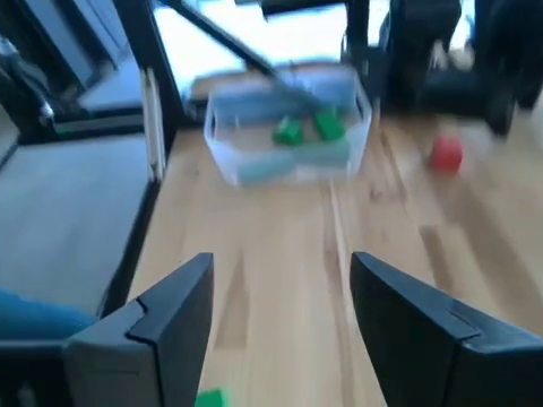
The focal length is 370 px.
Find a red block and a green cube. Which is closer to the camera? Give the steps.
Red block: pixel (446, 156), depth ≈ 44.0 cm
Green cube: pixel (328, 124), depth ≈ 51.7 cm
Comparison: 44.0 < 51.7
Answer: red block
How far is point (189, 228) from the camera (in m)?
0.446
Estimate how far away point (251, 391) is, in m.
0.310
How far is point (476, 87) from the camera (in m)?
0.278
